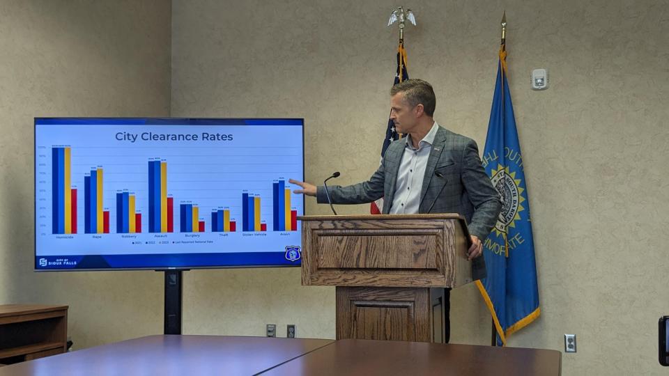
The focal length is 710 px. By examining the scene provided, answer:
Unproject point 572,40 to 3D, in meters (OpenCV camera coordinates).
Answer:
(1.38, -0.85, 4.10)

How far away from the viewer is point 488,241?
13.2 feet

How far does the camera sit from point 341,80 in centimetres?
454

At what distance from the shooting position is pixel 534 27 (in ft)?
13.7

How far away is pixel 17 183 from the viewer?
360 cm

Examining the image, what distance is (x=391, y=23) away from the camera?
165 inches

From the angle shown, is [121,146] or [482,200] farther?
[121,146]

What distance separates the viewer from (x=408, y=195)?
304 centimetres

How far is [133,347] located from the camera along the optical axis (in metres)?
1.61

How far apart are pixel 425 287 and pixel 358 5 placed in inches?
105

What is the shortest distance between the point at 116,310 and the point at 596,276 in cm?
280

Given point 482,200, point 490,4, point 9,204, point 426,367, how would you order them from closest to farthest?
point 426,367 → point 482,200 → point 9,204 → point 490,4

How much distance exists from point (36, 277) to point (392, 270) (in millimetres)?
2221

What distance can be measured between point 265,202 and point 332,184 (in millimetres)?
925

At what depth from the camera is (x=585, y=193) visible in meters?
4.04

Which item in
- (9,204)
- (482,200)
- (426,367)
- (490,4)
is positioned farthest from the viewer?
(490,4)

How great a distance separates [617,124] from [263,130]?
1.99 m

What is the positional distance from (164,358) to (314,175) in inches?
125

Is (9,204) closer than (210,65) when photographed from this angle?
Yes

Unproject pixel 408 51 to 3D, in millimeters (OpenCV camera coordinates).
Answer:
(457, -847, 4406)

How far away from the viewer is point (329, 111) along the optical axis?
4.55 metres

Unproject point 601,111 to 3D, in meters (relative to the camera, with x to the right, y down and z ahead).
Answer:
(1.52, -0.44, 4.03)

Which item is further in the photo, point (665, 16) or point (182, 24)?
point (182, 24)
